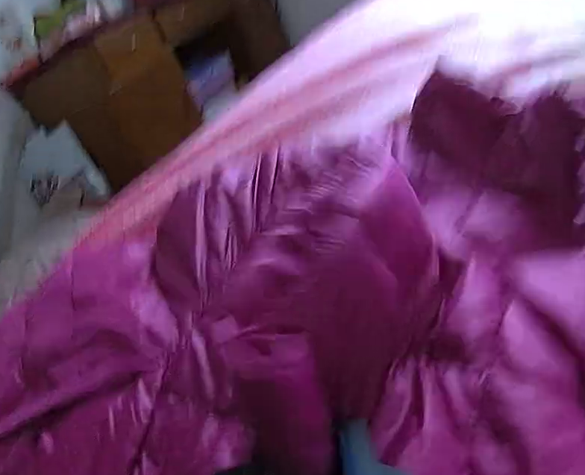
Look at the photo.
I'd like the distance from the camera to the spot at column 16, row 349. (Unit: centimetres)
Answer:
Approx. 23.6 centimetres
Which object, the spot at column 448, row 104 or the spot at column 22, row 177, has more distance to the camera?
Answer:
The spot at column 22, row 177
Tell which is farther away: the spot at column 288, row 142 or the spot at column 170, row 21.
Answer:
The spot at column 170, row 21
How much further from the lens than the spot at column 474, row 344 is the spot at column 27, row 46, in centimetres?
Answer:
Approx. 126.9 centimetres
